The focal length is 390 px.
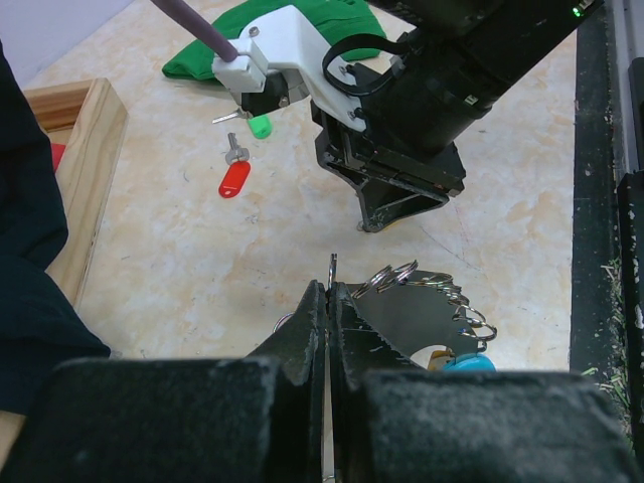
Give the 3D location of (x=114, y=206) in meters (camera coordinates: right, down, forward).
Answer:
(-0.212, -0.035, 0.389)

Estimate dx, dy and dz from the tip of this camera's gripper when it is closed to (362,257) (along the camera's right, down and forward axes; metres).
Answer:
(0.028, -0.007, 0.175)

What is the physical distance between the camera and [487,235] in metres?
0.324

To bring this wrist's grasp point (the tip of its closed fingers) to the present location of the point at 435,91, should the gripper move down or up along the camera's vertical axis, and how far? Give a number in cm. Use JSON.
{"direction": "up", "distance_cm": 9.7}

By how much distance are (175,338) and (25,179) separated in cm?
17.4

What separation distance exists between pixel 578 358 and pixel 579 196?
0.157m

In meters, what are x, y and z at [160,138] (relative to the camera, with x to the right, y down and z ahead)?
(-0.190, -0.118, 0.446)

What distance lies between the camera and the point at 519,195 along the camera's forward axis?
1.130 ft

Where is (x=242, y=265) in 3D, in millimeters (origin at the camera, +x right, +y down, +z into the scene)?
(-72, 19, 332)

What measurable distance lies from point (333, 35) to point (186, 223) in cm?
28.6

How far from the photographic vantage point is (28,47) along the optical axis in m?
0.554

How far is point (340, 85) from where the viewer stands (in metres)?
0.209

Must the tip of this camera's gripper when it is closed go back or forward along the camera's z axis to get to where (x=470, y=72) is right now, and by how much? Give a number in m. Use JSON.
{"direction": "forward", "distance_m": 0.043}

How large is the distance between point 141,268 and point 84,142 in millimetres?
141

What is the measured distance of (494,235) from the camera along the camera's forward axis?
0.323 metres

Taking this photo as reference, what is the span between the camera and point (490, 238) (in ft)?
1.055

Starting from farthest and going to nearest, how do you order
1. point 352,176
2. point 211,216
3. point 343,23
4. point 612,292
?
point 343,23
point 211,216
point 612,292
point 352,176

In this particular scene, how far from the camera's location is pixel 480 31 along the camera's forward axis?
0.577ft

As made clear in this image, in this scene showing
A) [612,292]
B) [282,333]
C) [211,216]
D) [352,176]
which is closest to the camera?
[282,333]

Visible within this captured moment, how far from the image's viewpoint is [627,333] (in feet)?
0.913

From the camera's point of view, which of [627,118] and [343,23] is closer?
[627,118]

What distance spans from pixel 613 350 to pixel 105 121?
50.8 centimetres

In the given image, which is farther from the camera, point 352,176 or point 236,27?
point 236,27

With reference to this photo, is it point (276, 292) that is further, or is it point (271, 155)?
point (271, 155)

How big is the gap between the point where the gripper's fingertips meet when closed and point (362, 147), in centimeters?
9.5

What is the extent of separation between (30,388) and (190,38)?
51.9 centimetres

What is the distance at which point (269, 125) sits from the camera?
1.413 feet
